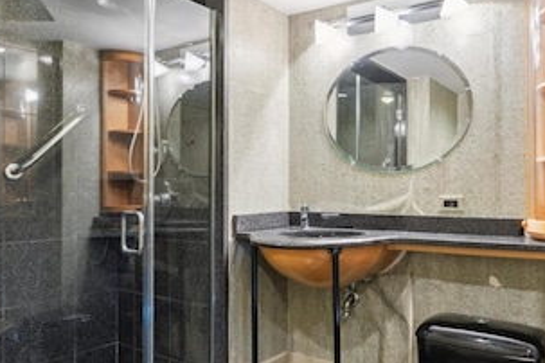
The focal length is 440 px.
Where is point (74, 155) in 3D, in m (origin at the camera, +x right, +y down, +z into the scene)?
(-0.96, -0.13, 2.61)

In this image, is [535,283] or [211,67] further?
[211,67]

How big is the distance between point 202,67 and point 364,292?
1.40 m

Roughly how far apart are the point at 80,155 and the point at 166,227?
0.67 metres

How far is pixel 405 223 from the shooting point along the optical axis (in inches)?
84.2

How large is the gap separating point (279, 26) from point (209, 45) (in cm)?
50

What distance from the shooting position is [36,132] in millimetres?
2541

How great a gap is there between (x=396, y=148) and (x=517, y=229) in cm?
72

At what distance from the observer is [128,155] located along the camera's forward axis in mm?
2464

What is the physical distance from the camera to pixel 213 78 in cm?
234

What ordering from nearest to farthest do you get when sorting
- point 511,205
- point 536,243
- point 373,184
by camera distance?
point 536,243, point 511,205, point 373,184

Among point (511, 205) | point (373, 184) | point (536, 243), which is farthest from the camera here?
point (373, 184)

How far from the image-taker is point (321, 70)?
2505mm

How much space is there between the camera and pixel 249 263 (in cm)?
240

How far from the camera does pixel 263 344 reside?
2.44m

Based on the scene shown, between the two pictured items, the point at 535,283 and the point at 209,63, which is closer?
the point at 535,283

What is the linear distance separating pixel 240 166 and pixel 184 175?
27 centimetres

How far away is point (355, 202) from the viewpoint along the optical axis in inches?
93.1

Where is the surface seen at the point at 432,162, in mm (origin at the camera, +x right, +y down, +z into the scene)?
(798, -92, 2066)

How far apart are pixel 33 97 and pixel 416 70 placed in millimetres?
1891

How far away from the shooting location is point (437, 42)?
6.77 ft

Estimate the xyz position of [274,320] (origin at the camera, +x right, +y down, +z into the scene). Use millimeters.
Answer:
(42, 776, 2520)

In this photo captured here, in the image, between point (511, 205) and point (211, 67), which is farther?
point (211, 67)
